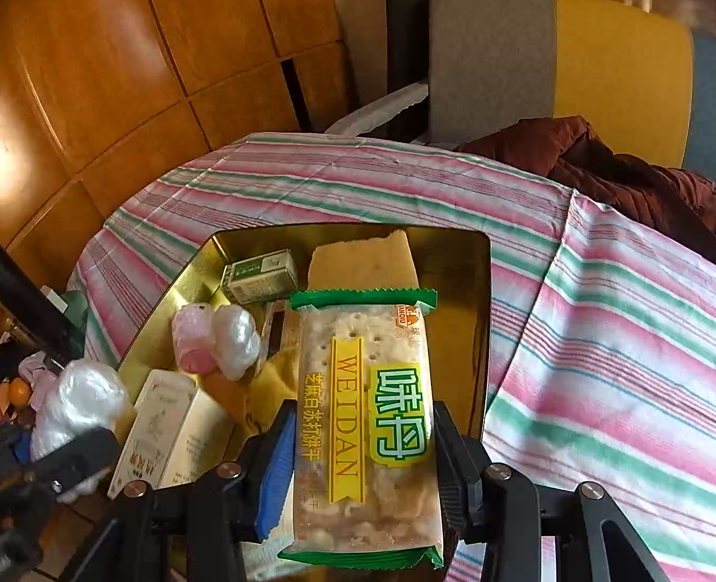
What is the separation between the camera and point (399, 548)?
7.7 centimetres

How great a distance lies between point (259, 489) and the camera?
67 mm

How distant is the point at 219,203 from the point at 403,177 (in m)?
0.299

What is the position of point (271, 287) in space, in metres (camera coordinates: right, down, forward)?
(-0.079, -0.004, 0.292)

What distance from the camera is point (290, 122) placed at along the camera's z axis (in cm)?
108.1

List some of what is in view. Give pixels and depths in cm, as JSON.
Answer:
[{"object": "striped tablecloth", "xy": [629, 322], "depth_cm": 20.6}]

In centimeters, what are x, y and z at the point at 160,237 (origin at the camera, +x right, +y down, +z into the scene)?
(-32.9, -9.6, 47.2)

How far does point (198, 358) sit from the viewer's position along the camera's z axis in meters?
0.241

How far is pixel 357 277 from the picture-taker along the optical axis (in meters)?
0.231

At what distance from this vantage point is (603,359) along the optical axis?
0.192m

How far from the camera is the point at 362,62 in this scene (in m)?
1.160

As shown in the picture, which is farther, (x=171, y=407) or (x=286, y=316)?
(x=286, y=316)

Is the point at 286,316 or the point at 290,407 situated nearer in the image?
the point at 290,407

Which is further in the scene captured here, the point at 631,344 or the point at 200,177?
the point at 200,177

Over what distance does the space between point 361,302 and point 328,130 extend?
25.44 inches

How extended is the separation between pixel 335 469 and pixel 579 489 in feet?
0.244

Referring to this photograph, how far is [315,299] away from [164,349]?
220 millimetres

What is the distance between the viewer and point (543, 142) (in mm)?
420
